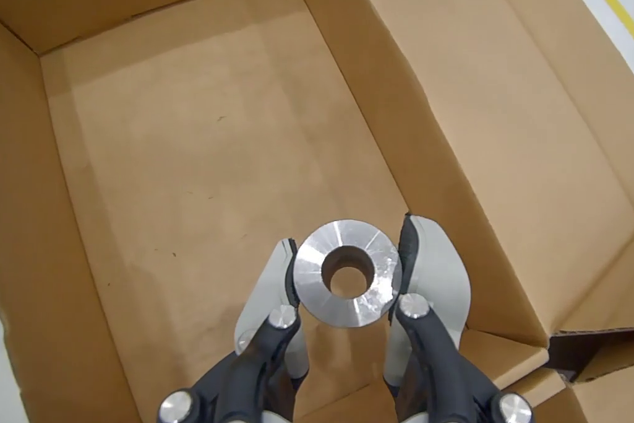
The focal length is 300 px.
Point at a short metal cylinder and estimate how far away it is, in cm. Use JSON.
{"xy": [378, 260], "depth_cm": 11.0}
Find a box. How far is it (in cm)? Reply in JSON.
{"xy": [147, 151], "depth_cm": 19.6}
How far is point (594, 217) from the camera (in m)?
0.191
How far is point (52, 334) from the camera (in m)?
0.134
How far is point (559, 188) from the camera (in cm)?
17.6
